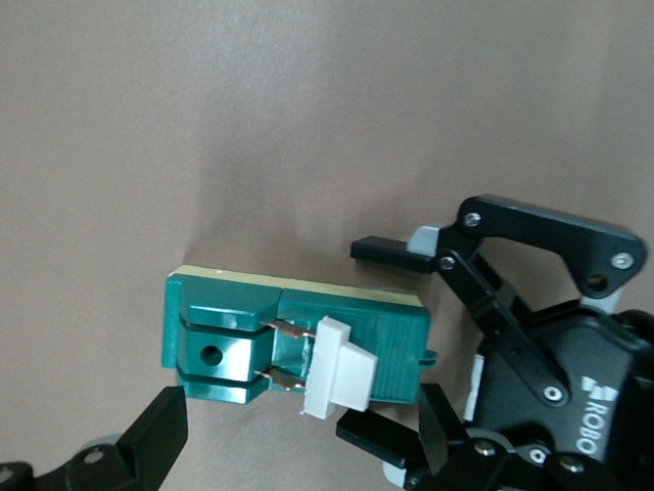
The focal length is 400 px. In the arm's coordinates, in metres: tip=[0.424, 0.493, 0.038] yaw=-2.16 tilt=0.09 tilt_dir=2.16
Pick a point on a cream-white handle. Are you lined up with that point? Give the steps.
Cream-white handle: pixel (338, 374)
Spot straight below the gripper: (303, 391)
Offset right in the picture ≈ 0.016 m
Offset up in the picture ≈ 0.013 m
Picture right, in the arm's axes = (cos(yaw), sin(yaw)) = (cos(-2.16), sin(-2.16)) = (-0.556, -0.831)
Picture up, in the arm's axes = (-sin(yaw), cos(yaw)) = (0.831, -0.556)
Move = offset right * picture right + offset up * picture up = 0.016 * (-0.556, -0.831) + 0.013 * (0.831, -0.556) = (0.002, -0.021) m
Goal = tip + move = (0.424, 0.493) + (0.002, -0.021) = (0.426, 0.472) m
Length of the move = sqrt(0.002^2 + (-0.021)^2) = 0.021 m
Lined up (within 0.02 m)? 0.021 >= 0.02, so no
